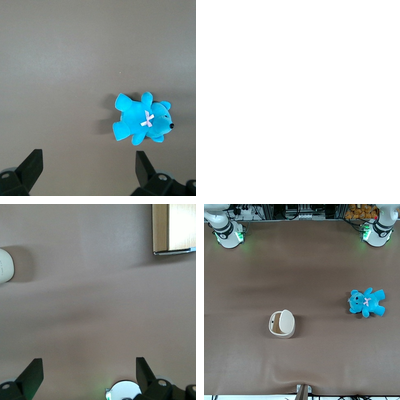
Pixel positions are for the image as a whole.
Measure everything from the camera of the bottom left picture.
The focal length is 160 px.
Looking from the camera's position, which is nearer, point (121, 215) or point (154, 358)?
point (121, 215)

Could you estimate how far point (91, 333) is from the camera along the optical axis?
663 mm

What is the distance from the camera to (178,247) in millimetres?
416

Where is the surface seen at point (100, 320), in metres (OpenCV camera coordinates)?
(0.010, 0.076, 0.646)

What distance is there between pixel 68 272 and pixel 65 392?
1.879 ft

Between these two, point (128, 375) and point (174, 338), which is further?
point (128, 375)

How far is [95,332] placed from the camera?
66.2cm

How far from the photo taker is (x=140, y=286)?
0.60 metres

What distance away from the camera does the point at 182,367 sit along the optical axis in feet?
2.25

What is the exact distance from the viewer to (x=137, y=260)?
57.5cm

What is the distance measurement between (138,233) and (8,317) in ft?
2.01

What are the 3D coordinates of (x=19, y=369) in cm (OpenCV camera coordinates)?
(-36.6, 31.7, 73.3)

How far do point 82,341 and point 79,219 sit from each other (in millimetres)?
475

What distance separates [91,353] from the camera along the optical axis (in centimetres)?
68.9

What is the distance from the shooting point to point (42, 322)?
2.172ft

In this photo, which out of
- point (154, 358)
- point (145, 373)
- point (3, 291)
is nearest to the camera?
point (145, 373)

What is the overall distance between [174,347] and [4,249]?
784mm

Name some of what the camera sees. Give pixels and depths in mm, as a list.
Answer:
- wooden box [191,226]: 403 mm
- trash can [3,265]: 532 mm
